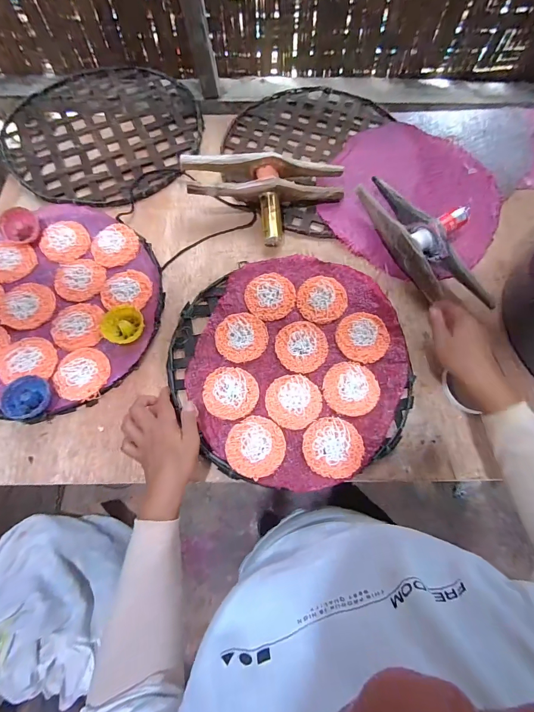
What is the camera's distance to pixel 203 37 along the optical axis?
66.4cm

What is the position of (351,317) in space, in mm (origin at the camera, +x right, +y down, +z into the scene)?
(133, -60, 531)

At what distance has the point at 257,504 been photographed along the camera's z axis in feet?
4.264

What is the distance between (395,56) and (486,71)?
218 millimetres

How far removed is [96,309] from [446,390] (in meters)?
0.553

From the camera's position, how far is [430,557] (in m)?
0.268

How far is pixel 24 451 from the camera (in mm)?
469

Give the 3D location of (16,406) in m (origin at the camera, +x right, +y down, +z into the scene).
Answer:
(-0.347, 0.070, 0.468)

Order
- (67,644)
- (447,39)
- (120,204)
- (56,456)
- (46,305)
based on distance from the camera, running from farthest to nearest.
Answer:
(67,644) > (447,39) > (120,204) > (46,305) > (56,456)

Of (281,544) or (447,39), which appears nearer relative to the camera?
(281,544)

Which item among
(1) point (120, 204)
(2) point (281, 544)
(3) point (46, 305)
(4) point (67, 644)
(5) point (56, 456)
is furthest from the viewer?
(4) point (67, 644)

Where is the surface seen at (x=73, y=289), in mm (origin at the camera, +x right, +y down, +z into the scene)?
(-315, -108, 548)

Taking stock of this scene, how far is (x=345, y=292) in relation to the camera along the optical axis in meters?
0.544

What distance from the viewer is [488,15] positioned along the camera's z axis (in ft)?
2.245

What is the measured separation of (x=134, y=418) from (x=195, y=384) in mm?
95

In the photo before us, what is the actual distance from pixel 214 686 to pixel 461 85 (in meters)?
1.141

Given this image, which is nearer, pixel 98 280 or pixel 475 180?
pixel 98 280

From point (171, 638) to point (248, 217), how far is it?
1.995 ft

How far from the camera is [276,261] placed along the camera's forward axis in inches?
22.38

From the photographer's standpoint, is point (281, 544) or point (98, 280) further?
point (98, 280)

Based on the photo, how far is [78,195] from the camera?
0.628 metres

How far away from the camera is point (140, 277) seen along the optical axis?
1.820 ft

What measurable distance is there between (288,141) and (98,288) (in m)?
0.479
